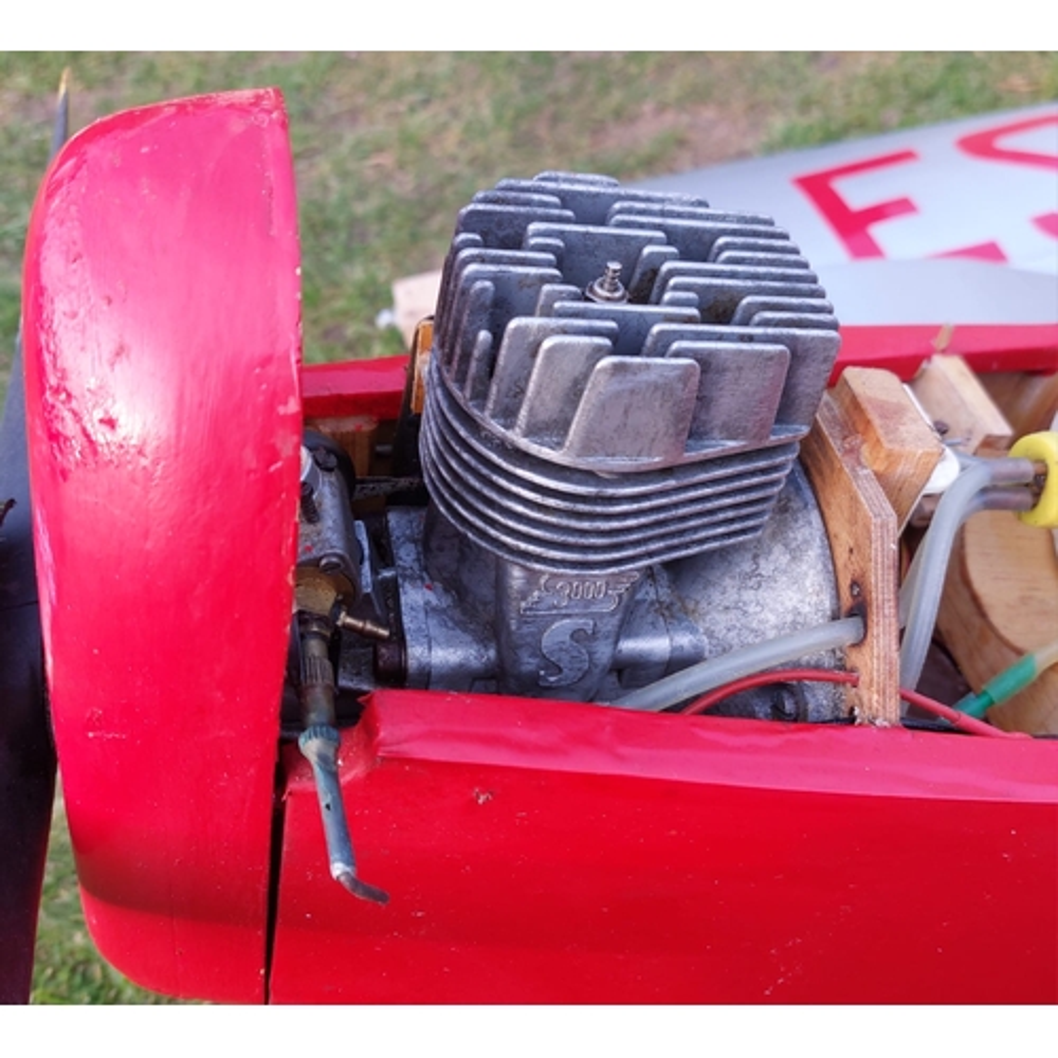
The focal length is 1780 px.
<question>How long would the red painted cowling near column 170, row 517 be if I held it up to a ruler? Use inches.</question>
<answer>About 5.3 in.</answer>
<question>the cast aluminum engine casing near column 612, row 445 how wide
Use inches.</question>
<answer>About 2.6 in.</answer>
<question>gripper aperture needed for the letter s logo on engine near column 566, row 652? Use inches.</question>
<answer>About 0.4 in.</answer>
<question>Need to know the nearer one: the letter s logo on engine near column 566, row 652 or the red painted cowling near column 170, row 517.</question>
<answer>The red painted cowling.</answer>
